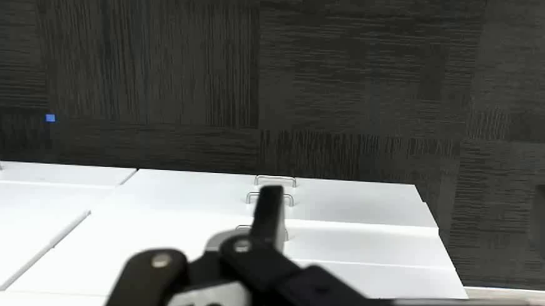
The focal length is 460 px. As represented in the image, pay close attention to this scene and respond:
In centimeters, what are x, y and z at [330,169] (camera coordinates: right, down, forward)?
(18.3, 5.2, 142.0)

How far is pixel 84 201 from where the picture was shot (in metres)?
1.138

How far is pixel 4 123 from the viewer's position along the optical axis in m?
1.494

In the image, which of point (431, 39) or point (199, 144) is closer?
point (431, 39)

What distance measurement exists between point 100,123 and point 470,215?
119.1 cm

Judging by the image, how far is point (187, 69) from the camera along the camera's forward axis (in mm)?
1369

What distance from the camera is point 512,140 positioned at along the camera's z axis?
4.346 feet

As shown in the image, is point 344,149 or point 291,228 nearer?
point 291,228

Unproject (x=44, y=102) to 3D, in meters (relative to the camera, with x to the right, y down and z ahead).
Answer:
(-0.676, -0.152, 1.455)

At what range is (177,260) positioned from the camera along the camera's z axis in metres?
0.111

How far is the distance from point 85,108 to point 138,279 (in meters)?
1.449

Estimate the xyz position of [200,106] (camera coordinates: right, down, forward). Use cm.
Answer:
(-21.2, -13.9, 140.2)

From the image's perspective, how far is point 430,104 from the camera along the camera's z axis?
1.317 m

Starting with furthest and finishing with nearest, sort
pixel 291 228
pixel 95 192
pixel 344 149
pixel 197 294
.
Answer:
pixel 344 149, pixel 95 192, pixel 291 228, pixel 197 294

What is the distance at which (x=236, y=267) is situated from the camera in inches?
4.28

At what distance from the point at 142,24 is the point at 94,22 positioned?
13.5 centimetres

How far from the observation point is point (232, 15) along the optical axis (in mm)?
1303

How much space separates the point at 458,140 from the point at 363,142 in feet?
0.947

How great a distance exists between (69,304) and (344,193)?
0.691 m

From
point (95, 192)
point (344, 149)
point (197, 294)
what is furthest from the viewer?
point (344, 149)

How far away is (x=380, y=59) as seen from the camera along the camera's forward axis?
129.3 cm

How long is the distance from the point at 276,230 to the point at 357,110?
1.254m

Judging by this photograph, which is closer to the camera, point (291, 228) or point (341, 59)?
point (291, 228)
